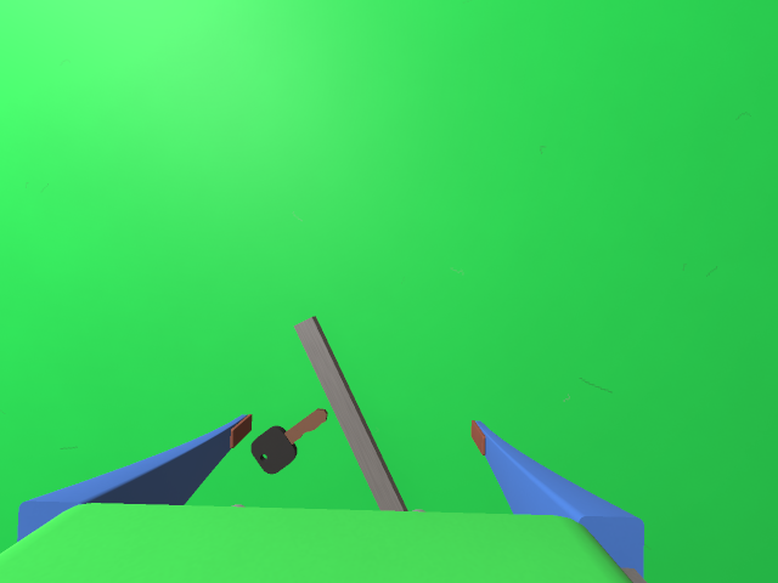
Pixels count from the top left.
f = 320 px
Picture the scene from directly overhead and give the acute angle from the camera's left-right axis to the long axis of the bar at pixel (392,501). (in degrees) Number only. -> 64
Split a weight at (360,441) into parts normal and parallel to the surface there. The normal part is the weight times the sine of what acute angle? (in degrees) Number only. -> 90
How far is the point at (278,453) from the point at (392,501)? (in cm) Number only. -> 6.5
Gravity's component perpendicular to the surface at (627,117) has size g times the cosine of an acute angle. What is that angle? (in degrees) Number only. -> 0
